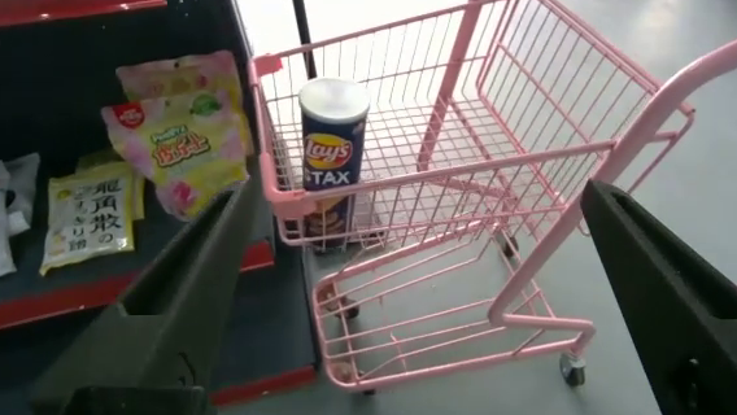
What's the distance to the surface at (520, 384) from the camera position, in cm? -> Approximately 106.1 cm.
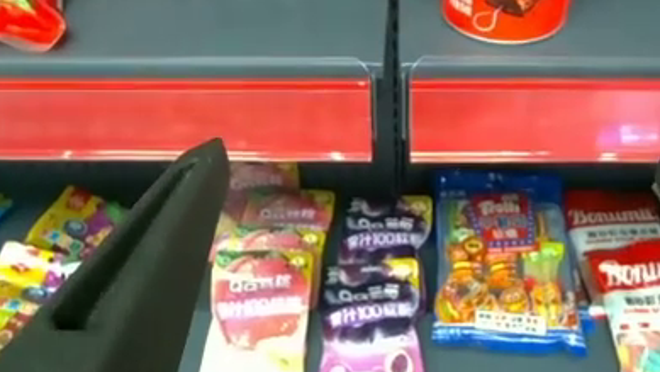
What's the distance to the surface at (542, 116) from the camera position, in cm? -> Approximately 25.1 cm.
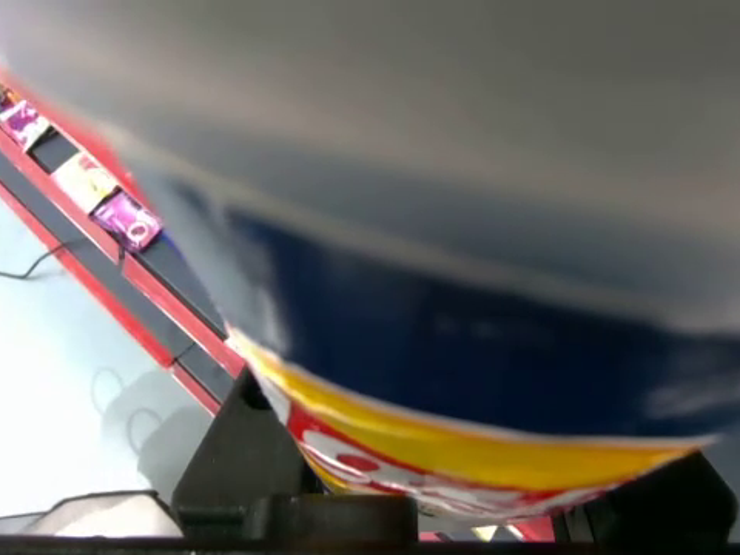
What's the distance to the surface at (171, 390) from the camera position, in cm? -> Approximately 115.6 cm.
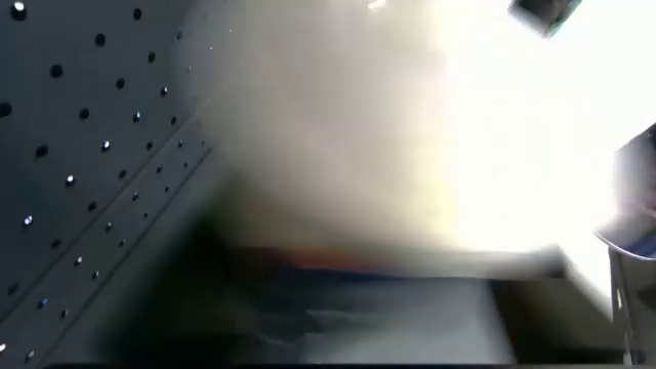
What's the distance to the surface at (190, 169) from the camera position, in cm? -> Approximately 26.4 cm.
